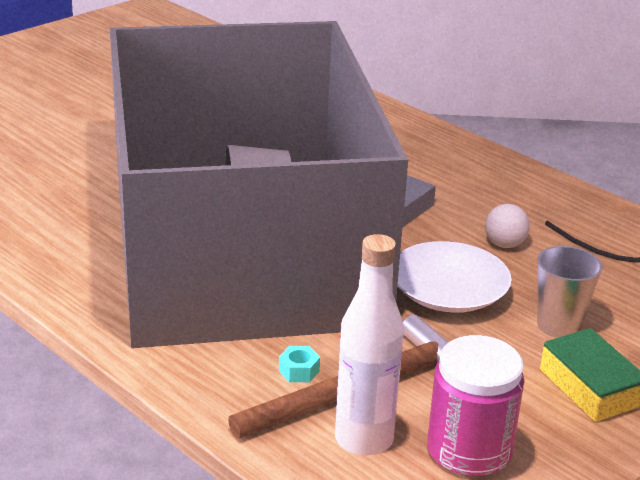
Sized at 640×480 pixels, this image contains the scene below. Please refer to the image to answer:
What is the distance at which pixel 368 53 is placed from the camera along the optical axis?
12.500 feet

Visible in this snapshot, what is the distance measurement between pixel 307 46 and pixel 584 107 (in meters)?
2.468

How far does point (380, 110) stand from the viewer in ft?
4.455

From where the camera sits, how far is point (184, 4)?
3.737 m

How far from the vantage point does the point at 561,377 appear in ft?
4.197

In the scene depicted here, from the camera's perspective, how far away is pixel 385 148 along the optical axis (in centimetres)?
132.4

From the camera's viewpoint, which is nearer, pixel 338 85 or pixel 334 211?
pixel 334 211

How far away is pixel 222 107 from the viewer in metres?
1.619

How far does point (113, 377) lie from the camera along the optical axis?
1.276 meters

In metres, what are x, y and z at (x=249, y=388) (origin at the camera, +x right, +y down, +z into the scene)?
(-0.075, 0.159, 1.269)

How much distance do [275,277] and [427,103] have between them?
2668mm

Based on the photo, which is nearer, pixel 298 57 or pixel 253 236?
pixel 253 236

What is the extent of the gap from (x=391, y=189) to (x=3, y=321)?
5.882 ft

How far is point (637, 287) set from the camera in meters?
1.466

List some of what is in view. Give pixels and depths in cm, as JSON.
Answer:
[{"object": "sponge", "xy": [592, 374], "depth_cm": 124.9}, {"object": "bottle", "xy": [370, 355], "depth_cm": 112.1}]

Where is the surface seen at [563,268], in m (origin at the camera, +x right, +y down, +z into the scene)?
(0.284, 0.033, 1.384)

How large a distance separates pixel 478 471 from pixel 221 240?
361mm
